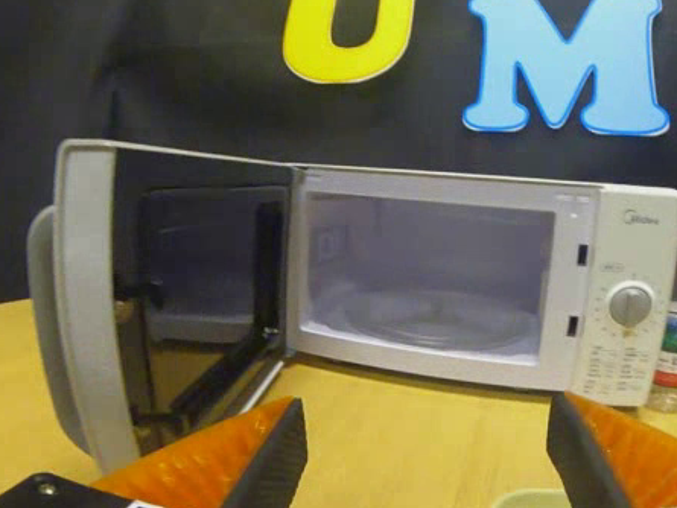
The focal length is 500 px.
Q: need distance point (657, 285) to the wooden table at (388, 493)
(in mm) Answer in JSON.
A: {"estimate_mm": 296}
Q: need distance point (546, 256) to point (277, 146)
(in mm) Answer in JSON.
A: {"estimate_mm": 634}
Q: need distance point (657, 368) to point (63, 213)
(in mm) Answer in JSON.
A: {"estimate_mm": 495}
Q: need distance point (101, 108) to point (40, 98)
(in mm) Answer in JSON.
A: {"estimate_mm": 168}
